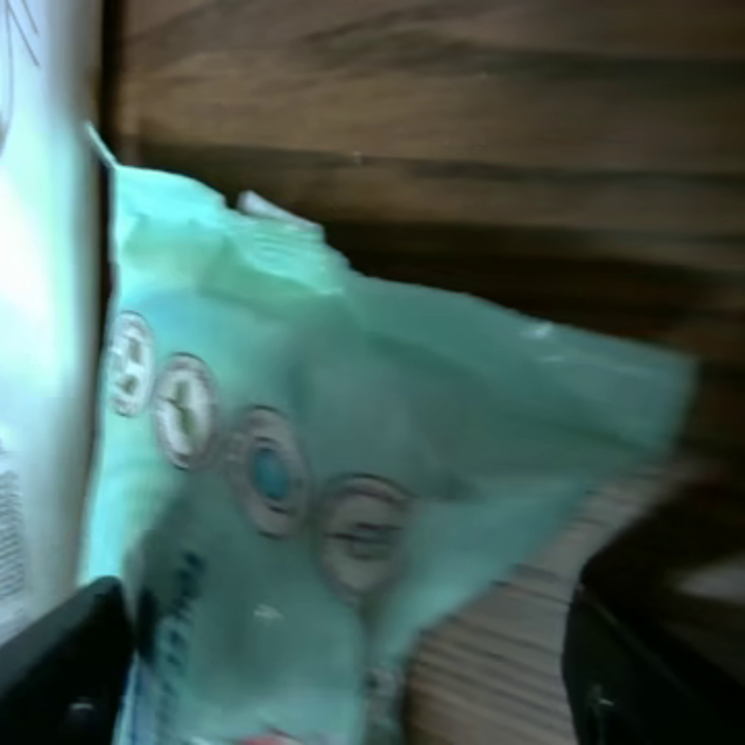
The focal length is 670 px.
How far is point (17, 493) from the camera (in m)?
0.122
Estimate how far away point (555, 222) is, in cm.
7.8
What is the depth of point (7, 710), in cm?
6.2
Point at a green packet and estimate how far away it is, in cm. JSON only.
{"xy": [365, 427], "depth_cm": 7.9}
